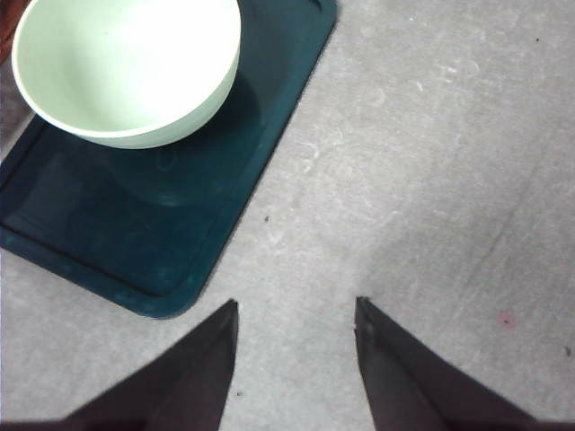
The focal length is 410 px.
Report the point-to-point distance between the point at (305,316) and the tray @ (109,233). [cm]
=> approx. 13.7 cm
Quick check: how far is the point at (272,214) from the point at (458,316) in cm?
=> approx. 13.1 cm
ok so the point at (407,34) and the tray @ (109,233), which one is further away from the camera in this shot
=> the point at (407,34)
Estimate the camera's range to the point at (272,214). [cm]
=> approx. 26.8 cm
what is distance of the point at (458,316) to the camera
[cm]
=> approx. 24.6 cm
